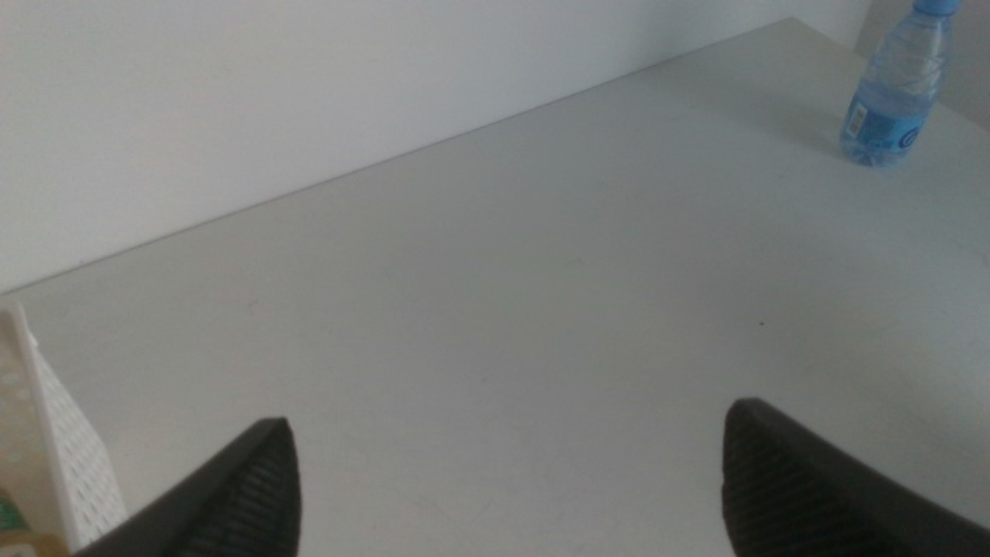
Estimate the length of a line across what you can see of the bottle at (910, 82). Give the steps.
Actual size ≈ 6.4 cm
Edge pixels: (868, 63), (937, 95)
Size in pixels = √((937 − 868)² + (95 − 63)²) = 76 px
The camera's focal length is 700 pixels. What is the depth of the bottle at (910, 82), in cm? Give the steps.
Depth = focal length × actual size / size in pixels = 700 × 6.4 / 76 = 58.9 cm
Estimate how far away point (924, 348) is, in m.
0.531
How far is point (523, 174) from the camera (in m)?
0.687
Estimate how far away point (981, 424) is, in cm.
48.7
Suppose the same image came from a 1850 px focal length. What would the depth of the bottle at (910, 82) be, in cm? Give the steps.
Depth = focal length × actual size / size in pixels = 1850 × 6.4 / 76 = 155.8 cm
